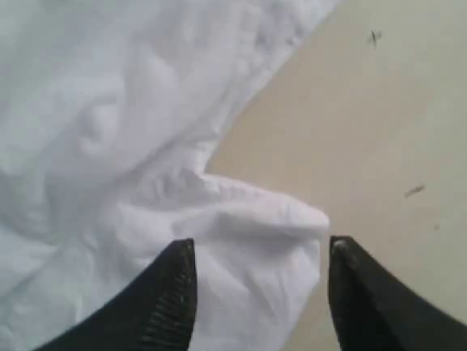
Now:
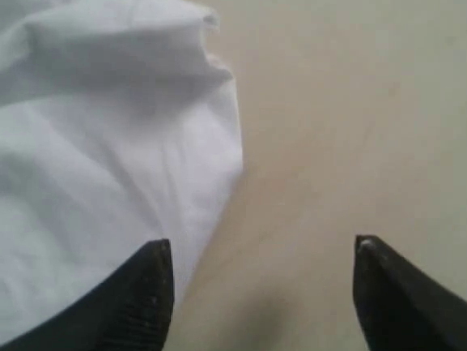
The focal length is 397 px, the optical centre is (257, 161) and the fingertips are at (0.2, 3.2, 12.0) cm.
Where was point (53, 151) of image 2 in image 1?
[213, 274]
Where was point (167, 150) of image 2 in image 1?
[281, 274]
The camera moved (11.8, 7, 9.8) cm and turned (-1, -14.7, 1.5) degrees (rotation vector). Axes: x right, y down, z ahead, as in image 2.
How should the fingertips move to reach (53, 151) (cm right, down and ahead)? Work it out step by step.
Same point in image 1: (213, 274)
Lens distortion: small
Corrected for the turn = (213, 274) rotated by (1, 14.7, -1.5) degrees = (318, 267)
Parallax in x = 318 - 53 = 265 px
Pixels from centre = 318 - 257 = 61 px
Depth = (focal length * move right - pixels from centre * move ahead) / parallax = (397 * 11.8 - 61 * 9.8) / 265 = (4684.6 - 597.8) / 265 = 4086.8 / 265 = 15.4 cm
Right of the camera = (x - centre x) * depth / focal length = (53 - 257) * 15.4 / 397 = -7.9 cm
Down from the camera = (y - centre y) * depth / focal length = (151 - 161) * 15.4 / 397 = -0.4 cm
Offset = (right, down, depth) - fingertips = (-7.9, -0.4, 15.4) - (0.2, 3.2, 12.0) = (-8.1, -3.6, 3.4) cm
Would the fingertips close on that exact spot? no
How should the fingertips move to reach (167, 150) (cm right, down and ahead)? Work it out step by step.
Same point in image 1: (281, 274)
Lens distortion: small
Corrected for the turn = (281, 274) rotated by (1, 14.7, -1.5) degrees = (390, 270)
Parallax in x = 390 - 167 = 223 px
Pixels from centre = 390 - 257 = 133 px
Depth = (focal length * move right - pixels from centre * move ahead) / parallax = (397 * 11.8 - 133 * 9.8) / 223 = (4684.6 - 1303.4) / 223 = 3381.2 / 223 = 15.2 cm
Right of the camera = (x - centre x) * depth / focal length = (167 - 257) * 15.2 / 397 = -3.4 cm
Down from the camera = (y - centre y) * depth / focal length = (150 - 161) * 15.2 / 397 = -0.4 cm
Offset = (right, down, depth) - fingertips = (-3.4, -0.4, 15.2) - (0.2, 3.2, 12.0) = (-3.6, -3.6, 3.2) cm
Would the fingertips close on that exact spot? no
